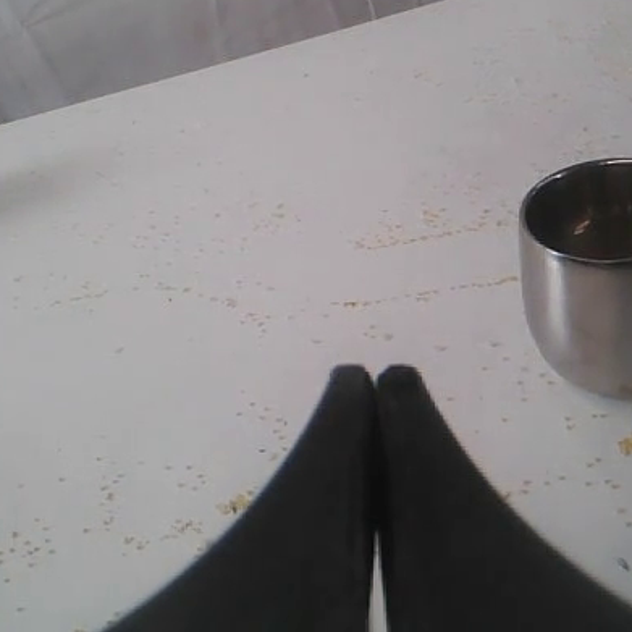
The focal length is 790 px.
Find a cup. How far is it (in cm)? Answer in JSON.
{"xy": [623, 273], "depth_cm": 27.2}
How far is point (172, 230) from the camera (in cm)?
49.6
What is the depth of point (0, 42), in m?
0.778
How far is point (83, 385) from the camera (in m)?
0.396
